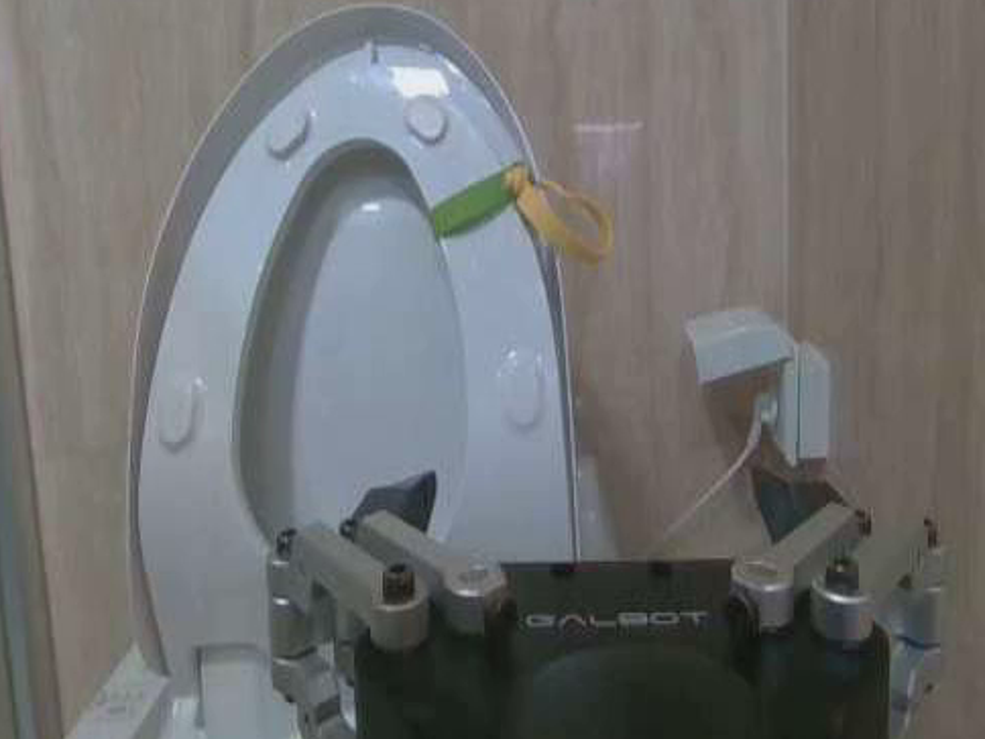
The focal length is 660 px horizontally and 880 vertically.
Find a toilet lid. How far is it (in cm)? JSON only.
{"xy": [332, 351], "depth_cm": 60.6}
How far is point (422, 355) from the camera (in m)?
0.600
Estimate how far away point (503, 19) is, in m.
0.867
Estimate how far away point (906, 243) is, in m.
0.580
